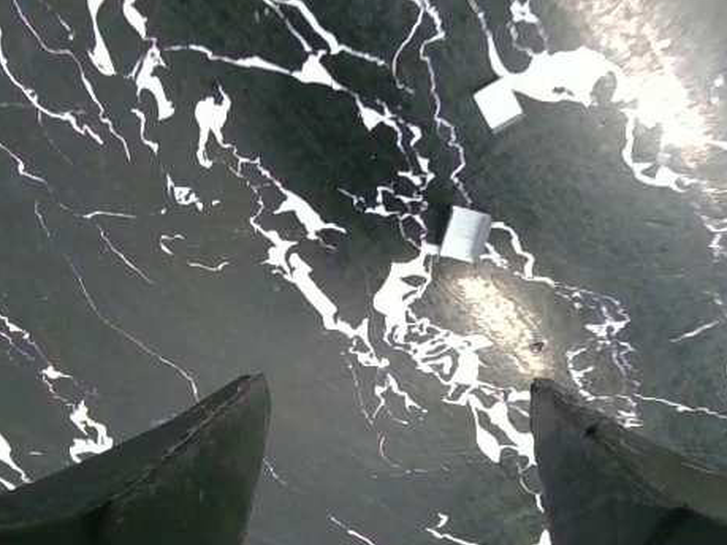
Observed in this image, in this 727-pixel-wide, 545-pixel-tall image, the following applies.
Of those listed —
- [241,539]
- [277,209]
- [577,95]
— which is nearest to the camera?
[241,539]

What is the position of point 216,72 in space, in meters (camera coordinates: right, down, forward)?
(-0.042, -0.058, 0.186)

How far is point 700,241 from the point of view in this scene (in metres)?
0.19

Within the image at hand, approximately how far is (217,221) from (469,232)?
80mm

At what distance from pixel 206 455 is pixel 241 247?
0.11 m

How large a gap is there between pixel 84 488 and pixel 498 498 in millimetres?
183

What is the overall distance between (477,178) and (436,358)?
0.208 ft

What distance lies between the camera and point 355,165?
191 millimetres

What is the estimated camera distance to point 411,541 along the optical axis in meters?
0.24

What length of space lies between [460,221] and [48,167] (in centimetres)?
13.0

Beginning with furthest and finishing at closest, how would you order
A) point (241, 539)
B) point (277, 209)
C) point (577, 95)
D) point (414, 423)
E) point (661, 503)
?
point (414, 423)
point (277, 209)
point (577, 95)
point (241, 539)
point (661, 503)

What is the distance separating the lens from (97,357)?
0.739 feet

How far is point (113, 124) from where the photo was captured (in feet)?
0.64

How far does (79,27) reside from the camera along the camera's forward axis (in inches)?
7.32

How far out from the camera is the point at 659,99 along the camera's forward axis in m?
0.17

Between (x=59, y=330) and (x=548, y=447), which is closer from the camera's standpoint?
(x=548, y=447)

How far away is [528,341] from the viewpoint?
0.671 feet

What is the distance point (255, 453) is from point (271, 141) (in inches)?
3.78

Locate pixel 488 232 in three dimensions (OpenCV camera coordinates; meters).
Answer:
(0.039, -0.012, 0.192)

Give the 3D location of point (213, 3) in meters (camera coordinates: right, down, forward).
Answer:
(-0.042, -0.075, 0.179)

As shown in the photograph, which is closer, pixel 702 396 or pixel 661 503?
pixel 661 503

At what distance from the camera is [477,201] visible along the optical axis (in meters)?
0.19

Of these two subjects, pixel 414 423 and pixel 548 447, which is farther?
pixel 414 423
